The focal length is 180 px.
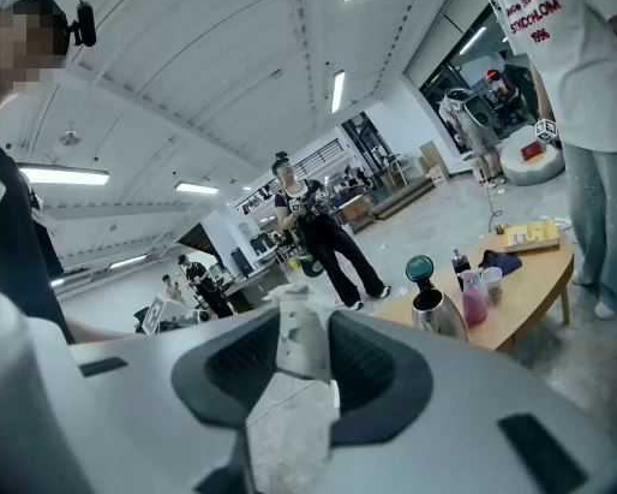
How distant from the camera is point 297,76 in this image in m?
1.914

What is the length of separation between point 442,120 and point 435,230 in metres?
2.563

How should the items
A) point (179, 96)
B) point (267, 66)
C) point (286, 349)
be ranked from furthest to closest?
point (267, 66)
point (179, 96)
point (286, 349)

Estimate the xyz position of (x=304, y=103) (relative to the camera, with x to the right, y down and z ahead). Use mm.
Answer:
(-73, -2548, 2657)

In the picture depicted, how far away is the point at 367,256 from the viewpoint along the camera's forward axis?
2.696 metres

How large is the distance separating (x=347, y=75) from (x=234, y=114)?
7.077 feet

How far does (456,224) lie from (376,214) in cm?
224.7

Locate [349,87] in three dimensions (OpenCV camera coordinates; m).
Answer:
(0.850, -3.166, 2.764)

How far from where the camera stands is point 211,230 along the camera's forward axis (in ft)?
14.167

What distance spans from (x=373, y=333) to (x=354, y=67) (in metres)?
3.888

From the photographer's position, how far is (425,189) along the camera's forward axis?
3.352 meters

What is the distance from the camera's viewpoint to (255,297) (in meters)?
2.651

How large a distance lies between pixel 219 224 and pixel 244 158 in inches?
73.11

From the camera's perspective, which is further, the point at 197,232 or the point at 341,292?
the point at 197,232

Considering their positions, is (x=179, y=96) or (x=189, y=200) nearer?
(x=179, y=96)

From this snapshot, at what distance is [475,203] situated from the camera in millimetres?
1743

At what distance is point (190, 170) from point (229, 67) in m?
1.879

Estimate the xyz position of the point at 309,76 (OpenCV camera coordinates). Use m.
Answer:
(0.014, -2.530, 2.017)

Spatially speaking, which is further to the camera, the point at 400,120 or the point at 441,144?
the point at 400,120

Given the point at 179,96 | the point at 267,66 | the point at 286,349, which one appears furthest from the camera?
the point at 267,66

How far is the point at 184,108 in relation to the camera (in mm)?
1433

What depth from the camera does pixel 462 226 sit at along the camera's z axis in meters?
1.632

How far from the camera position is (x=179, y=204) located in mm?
3418
